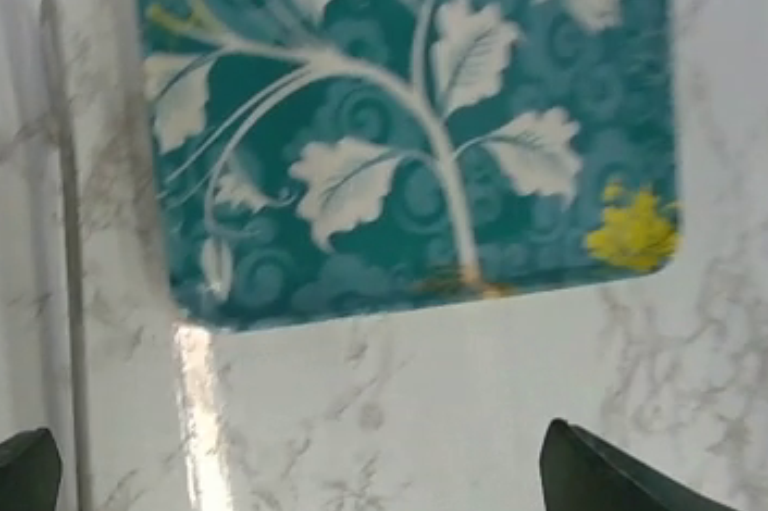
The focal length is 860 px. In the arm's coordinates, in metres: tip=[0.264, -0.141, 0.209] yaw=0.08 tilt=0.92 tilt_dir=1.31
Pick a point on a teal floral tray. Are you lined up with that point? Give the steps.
Teal floral tray: at (405, 18)
Spot straight below the gripper: (96, 372)
Error right in the picture: about 0.132 m
Error up in the picture: about 0.150 m
Picture right, in the arm's axes = (cos(yaw), sin(yaw)) = (cos(0.08), sin(0.08)) = (0.997, 0.080)
Picture up, in the arm's axes = (-sin(yaw), cos(yaw)) = (-0.080, 0.997)
Move = error right * picture right + error up * picture up = 0.132 * (0.997, 0.080) + 0.150 * (-0.080, 0.997) = (0.120, 0.160) m
New position = tip + move = (0.264, -0.141) + (0.120, 0.160) = (0.384, 0.019) m
Length of the move = sqrt(0.120^2 + 0.160^2) = 0.200 m
Lined up (within 0.02 m)? 0.200 >= 0.02, so no
